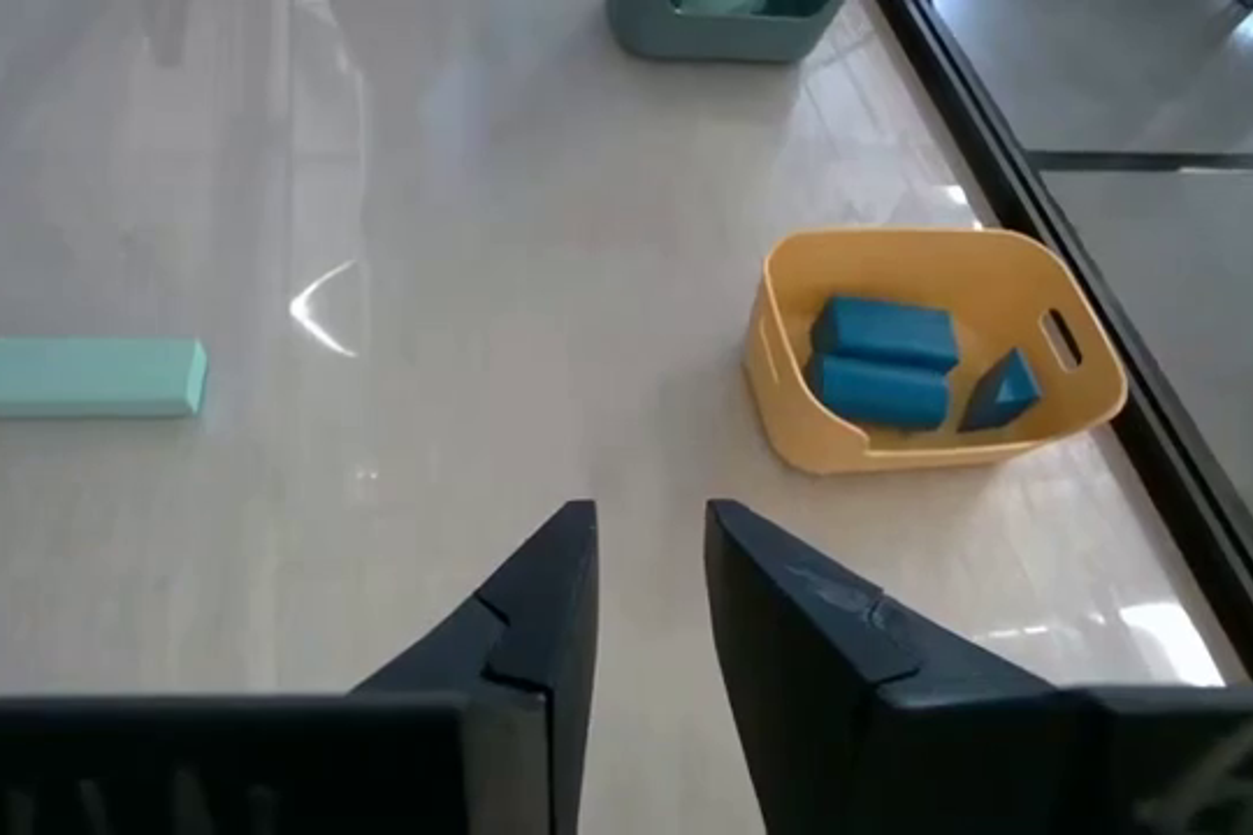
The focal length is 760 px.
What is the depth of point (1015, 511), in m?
0.349
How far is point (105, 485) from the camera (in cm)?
29.0
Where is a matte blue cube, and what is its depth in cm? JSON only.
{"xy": [866, 328], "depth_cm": 34.4}
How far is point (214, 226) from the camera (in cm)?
36.0
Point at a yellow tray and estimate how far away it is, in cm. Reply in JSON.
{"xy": [980, 274], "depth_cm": 36.4}
